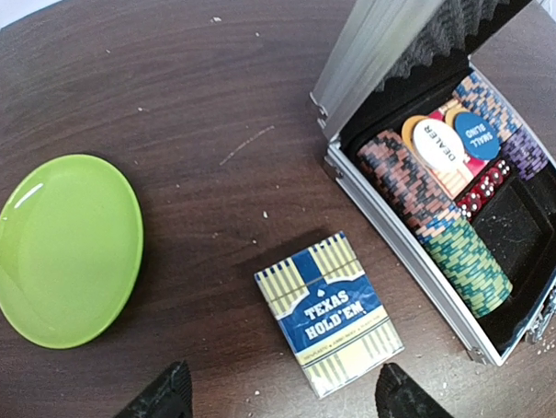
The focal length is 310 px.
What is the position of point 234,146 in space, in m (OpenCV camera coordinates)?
(-0.035, -0.050, 0.243)

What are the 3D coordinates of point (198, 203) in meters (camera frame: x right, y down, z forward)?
(-0.060, -0.004, 0.226)

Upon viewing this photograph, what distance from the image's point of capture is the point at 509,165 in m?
0.23

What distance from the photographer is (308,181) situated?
236 mm

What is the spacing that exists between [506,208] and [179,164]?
0.29 m

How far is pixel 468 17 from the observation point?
0.17 meters

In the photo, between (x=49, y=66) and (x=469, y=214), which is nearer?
(x=469, y=214)

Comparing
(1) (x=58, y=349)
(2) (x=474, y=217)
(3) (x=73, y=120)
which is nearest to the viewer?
(1) (x=58, y=349)

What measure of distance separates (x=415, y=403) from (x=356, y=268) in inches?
5.22

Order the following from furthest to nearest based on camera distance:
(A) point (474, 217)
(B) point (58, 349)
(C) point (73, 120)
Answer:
(C) point (73, 120)
(A) point (474, 217)
(B) point (58, 349)

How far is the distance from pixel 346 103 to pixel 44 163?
0.27m

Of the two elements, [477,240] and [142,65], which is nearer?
[477,240]

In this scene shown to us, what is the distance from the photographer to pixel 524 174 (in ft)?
0.74

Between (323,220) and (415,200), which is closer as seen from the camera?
(415,200)

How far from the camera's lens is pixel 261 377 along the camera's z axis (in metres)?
0.19

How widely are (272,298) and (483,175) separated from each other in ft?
0.68

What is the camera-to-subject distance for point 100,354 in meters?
0.18

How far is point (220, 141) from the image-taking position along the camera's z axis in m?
0.24

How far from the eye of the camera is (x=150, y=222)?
0.22m

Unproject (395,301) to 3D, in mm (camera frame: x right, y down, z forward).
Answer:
(86, 67, 208)

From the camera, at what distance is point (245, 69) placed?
0.897 ft

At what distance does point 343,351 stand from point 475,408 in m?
0.14

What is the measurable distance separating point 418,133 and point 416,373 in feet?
0.60
